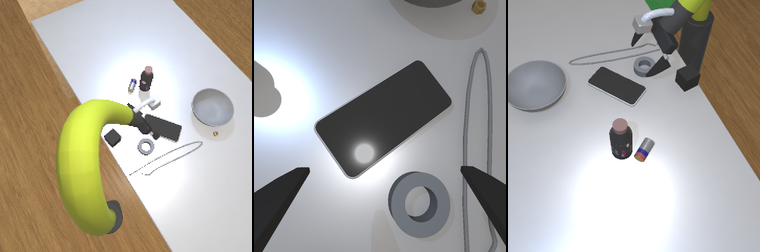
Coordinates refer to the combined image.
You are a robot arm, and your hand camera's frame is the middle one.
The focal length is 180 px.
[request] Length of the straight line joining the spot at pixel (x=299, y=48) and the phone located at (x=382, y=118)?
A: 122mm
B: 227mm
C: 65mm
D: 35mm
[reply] A
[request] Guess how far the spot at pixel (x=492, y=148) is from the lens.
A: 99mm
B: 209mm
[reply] B
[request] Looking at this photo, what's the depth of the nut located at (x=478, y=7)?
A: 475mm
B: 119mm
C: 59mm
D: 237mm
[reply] D
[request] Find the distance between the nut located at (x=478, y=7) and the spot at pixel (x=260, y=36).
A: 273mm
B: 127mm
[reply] A
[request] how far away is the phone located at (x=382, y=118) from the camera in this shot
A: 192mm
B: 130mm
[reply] A
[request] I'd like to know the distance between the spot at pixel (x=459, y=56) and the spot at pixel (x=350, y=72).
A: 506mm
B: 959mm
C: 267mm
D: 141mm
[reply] D
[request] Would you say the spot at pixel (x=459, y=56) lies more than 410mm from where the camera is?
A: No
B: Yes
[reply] A
